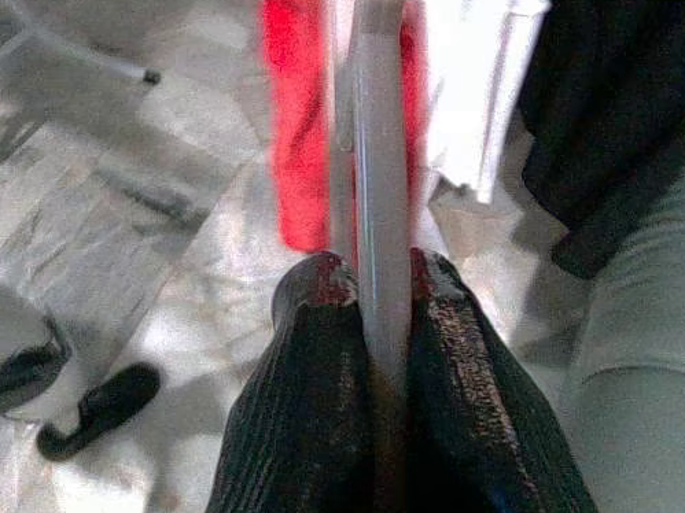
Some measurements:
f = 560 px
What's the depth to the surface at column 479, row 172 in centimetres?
64.0 cm.

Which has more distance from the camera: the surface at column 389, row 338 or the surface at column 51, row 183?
Looks like the surface at column 51, row 183.

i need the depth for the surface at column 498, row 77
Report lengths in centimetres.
Maybe 52.7 cm.

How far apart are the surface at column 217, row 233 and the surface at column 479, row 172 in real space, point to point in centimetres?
They're about 50.3 cm apart.

